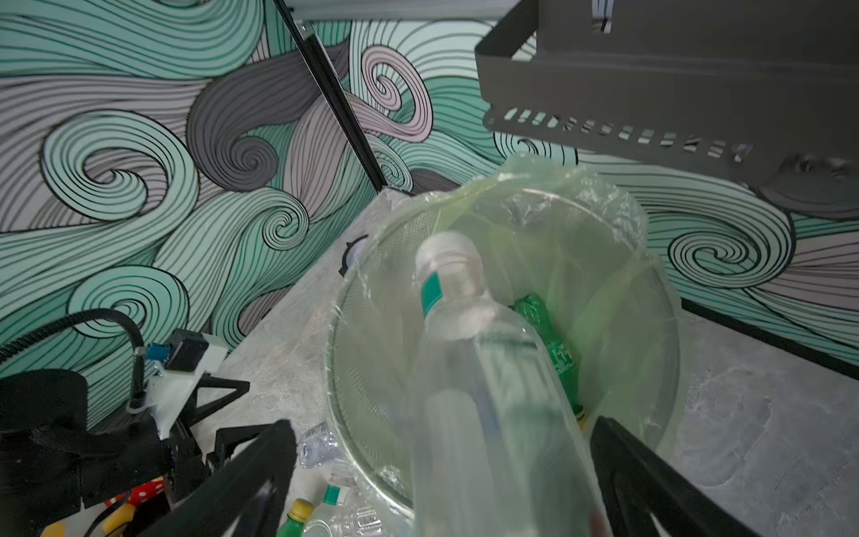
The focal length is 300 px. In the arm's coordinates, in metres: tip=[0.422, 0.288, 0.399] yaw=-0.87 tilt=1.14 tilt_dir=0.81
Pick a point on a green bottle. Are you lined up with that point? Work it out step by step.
Green bottle: pixel (529, 306)
Where the gripper would land, going straight down: (506, 493)
Gap right in the picture ≈ 0.059 m
Gap up in the picture ≈ 0.166 m
Picture right, in the arm's axes = (cos(yaw), sin(yaw)) = (cos(-0.87), sin(-0.87)) = (0.645, -0.764)
Picture up, in the arm's axes = (-sin(yaw), cos(yaw)) = (0.764, 0.645)
Move = gap right × picture right + gap up × picture up = 0.059 × (0.645, -0.764) + 0.166 × (0.764, 0.645) = (0.165, 0.062) m
Goal = tip + move = (0.422, 0.288) + (0.165, 0.062) = (0.587, 0.350) m
Distance to move = √(0.165² + 0.062²) = 0.176 m
Lined up (within 0.02 m)? 0.176 ≥ 0.02, so no
